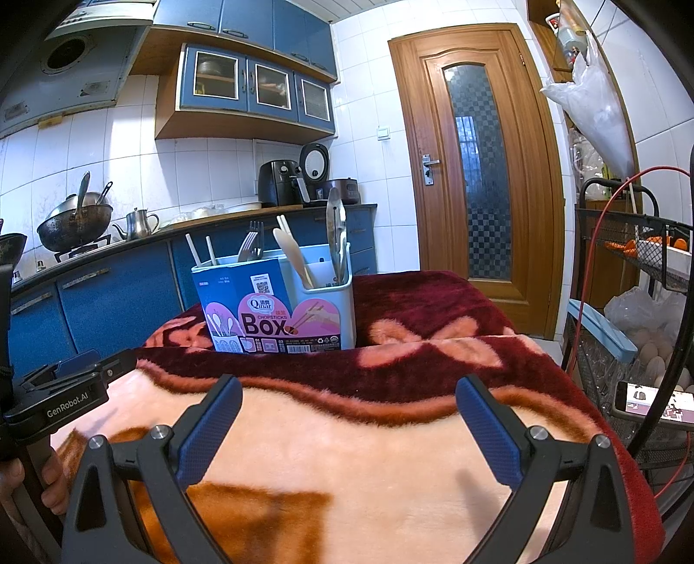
camera range to the holder at column 279, row 295: 10.4 inches.
distance between the holder at column 279, row 295 and the wooden door at column 477, row 173: 54.0 inches.
distance from camera to the spot at column 543, row 323: 47.8 inches.
